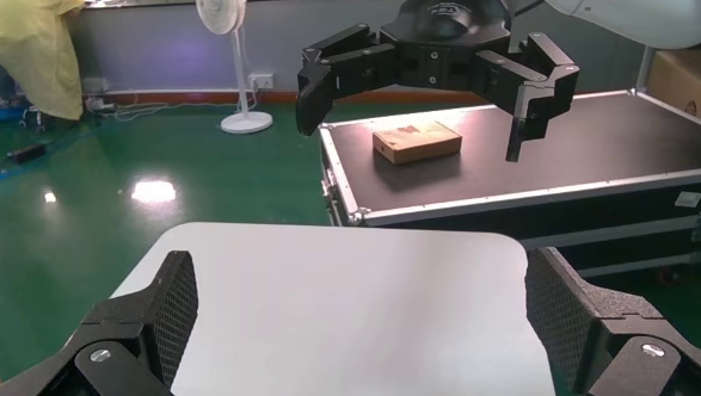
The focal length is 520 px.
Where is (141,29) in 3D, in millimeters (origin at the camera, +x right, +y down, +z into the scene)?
(-1440, -1155, 3590)

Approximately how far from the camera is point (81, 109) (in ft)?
11.651

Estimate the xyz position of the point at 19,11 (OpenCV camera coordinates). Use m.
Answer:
(-2.047, -1.153, 3.192)

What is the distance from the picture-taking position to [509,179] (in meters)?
1.536

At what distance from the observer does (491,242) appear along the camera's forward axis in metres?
0.790

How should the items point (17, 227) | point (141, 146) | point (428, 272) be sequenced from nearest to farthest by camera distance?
point (428, 272), point (17, 227), point (141, 146)

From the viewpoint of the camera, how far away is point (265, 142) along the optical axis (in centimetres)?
319.8

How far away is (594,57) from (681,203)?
2.039 meters

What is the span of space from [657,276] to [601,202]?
0.693m

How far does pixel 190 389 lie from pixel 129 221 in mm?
2007

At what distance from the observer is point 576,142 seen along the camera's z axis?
5.860ft

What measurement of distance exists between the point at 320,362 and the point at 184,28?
3.443 metres

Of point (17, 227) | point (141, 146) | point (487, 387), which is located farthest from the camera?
point (141, 146)

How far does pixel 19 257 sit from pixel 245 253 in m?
1.809

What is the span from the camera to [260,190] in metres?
2.680

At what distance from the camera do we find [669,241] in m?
1.664

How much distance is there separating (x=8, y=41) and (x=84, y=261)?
1961 mm

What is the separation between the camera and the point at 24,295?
1892mm

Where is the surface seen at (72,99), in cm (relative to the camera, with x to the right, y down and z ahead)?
(-188.7, -66.5, 348.0)

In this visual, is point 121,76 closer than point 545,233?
No

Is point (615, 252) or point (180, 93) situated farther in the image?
point (180, 93)

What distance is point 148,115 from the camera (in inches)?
140.18

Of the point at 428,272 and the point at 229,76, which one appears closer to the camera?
the point at 428,272
